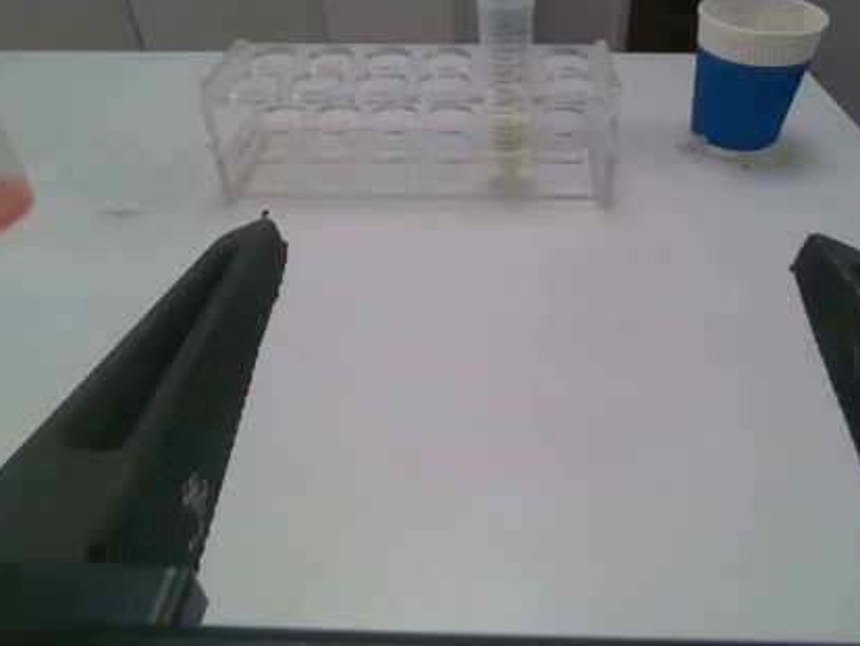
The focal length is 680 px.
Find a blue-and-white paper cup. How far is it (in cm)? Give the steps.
Position in the image: (753, 61)
Endpoints: (696, 72), (800, 78)
Size in pixels = √((800 − 696)² + (78 − 72)²) = 104 px
True size ≈ 6.3 cm
Depth = focal length × true size ÷ size in pixels = 680 × 6.3 ÷ 104 = 41.2 cm
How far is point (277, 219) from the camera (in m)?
0.405
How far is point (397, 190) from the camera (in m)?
0.423
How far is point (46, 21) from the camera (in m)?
1.307
